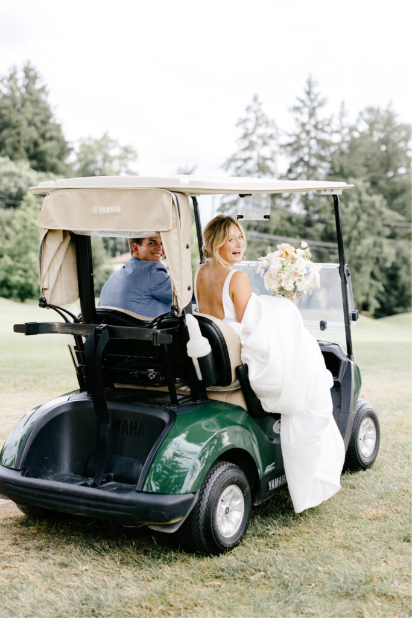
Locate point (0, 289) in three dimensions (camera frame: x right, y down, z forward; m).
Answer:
(-9.42, -0.90, 30.00)

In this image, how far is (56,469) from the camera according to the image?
3.52 metres

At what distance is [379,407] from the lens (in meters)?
6.89

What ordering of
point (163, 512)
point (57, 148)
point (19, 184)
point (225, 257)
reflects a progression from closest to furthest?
point (163, 512) < point (225, 257) < point (19, 184) < point (57, 148)

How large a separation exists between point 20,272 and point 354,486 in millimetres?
27241

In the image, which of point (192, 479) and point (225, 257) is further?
point (225, 257)

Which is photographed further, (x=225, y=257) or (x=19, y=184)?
(x=19, y=184)

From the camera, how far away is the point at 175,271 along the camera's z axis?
3.06 metres

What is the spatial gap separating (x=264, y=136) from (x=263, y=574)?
3772 centimetres

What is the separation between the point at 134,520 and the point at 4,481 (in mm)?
788

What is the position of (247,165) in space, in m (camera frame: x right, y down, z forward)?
(2.43, -8.40, 38.12)

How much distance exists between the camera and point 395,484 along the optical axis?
4215 millimetres

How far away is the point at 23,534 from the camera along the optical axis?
3480 mm

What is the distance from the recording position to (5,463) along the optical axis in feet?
11.3

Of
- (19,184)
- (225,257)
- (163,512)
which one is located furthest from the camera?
(19,184)

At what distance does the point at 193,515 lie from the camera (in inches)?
121

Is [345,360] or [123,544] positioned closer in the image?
[123,544]

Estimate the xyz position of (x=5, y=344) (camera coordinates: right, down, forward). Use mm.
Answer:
(-3889, 683, 12648)

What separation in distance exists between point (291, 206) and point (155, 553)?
3521 centimetres

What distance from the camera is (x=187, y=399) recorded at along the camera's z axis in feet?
11.3

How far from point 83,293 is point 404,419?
387 centimetres

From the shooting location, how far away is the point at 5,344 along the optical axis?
12555mm

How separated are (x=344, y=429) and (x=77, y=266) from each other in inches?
76.0
